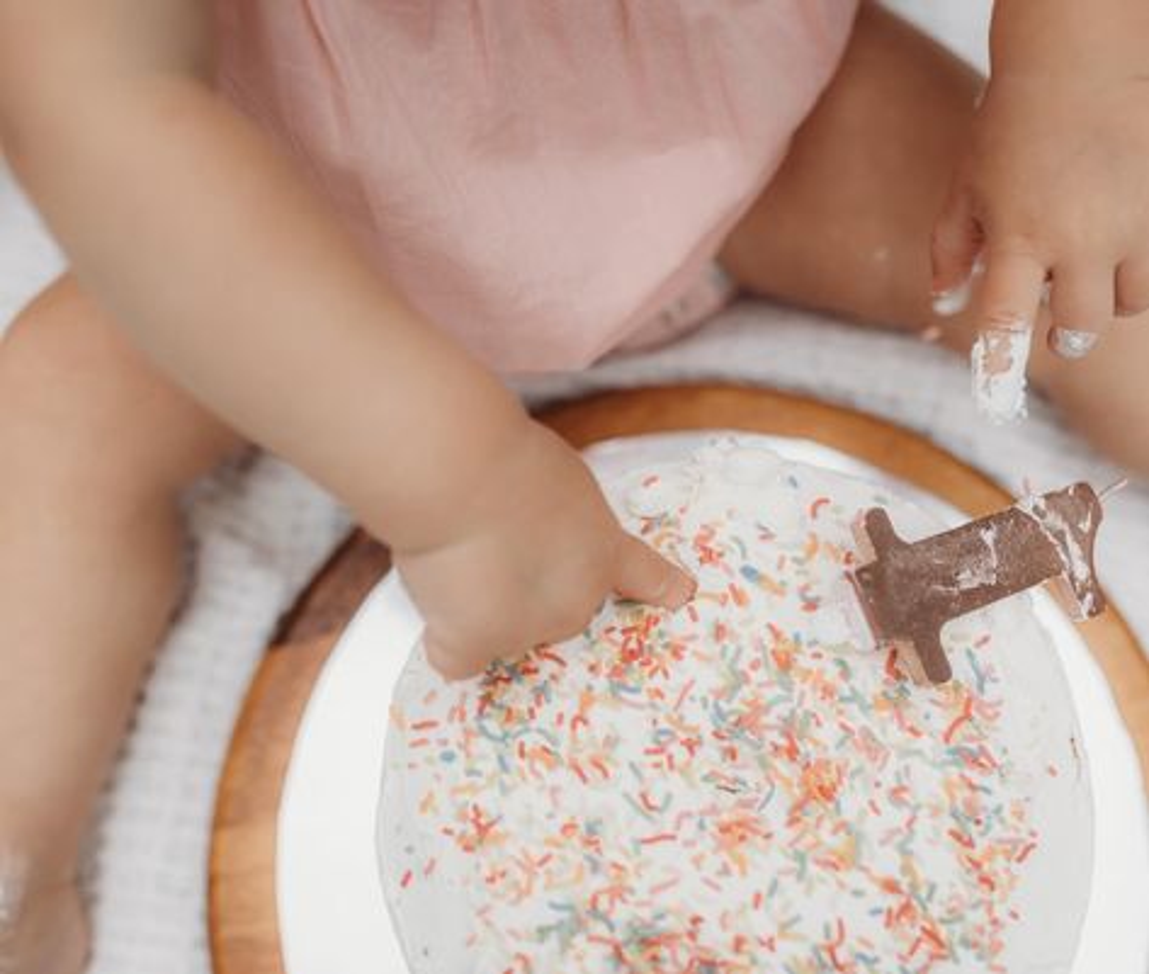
What does the chocolate number one topper at x=975, y=572 measure across? In inches, please. Digits only.
1.3
How long does the chocolate number one topper at x=975, y=572 measure from end to end? In inches, please. Digits only.
2.5
